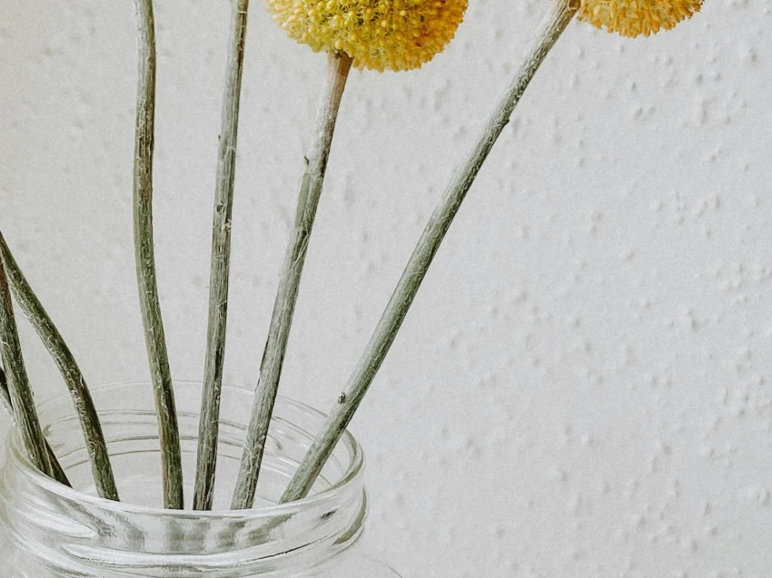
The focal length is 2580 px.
Seen from the camera, the spot at (669, 224) lies at a depth of 0.54 meters.
Between the flower bouquet and the spot at (695, 269), the object deeper in the scene is the spot at (695, 269).
Checking the spot at (227, 510) against the spot at (179, 41), the farther from the camera turns out to be the spot at (179, 41).
Along the camera's viewing axis, the jar rim @ (183, 530) is 0.43 meters out.
The flower bouquet @ (132, 514) and the jar rim @ (183, 530) sit about 0.01 meters from each other.
The direct distance between the spot at (227, 510) and the spot at (695, 269) works out to 0.15 meters.
